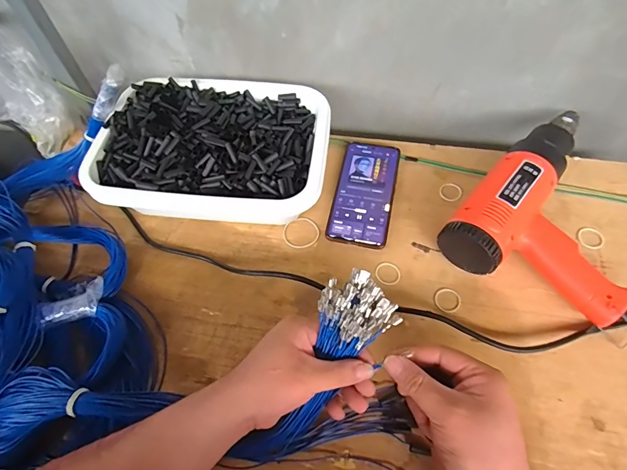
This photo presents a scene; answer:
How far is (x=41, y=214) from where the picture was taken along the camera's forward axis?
21.38 inches

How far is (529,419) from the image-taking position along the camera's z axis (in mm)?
388

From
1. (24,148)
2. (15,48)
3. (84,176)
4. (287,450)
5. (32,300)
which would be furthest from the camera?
(24,148)

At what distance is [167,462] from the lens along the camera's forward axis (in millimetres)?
314

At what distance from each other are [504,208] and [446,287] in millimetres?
111

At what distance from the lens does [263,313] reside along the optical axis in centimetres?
45.5

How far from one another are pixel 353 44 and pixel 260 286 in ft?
1.168

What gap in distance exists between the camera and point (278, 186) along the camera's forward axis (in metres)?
0.455

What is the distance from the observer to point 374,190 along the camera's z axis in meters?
0.525

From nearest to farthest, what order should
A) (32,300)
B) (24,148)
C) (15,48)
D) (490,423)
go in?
1. (490,423)
2. (32,300)
3. (15,48)
4. (24,148)

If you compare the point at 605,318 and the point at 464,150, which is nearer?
the point at 605,318

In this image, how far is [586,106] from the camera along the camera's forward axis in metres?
0.552

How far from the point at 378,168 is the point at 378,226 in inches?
3.70

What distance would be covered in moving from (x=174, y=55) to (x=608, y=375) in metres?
0.704

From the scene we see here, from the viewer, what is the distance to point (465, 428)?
0.291 meters

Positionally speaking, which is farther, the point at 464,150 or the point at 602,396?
the point at 464,150

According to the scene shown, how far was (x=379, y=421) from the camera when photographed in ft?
1.263

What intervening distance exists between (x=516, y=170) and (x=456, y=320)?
0.619ft

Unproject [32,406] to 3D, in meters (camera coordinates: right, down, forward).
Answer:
(-0.270, 0.164, 0.359)

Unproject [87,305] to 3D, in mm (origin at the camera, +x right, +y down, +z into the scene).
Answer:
(-257, 81, 429)

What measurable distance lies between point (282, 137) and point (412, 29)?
0.225 m

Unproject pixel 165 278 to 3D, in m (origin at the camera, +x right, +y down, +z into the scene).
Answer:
(-0.187, 0.055, 0.479)

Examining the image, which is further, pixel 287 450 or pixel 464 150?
pixel 464 150
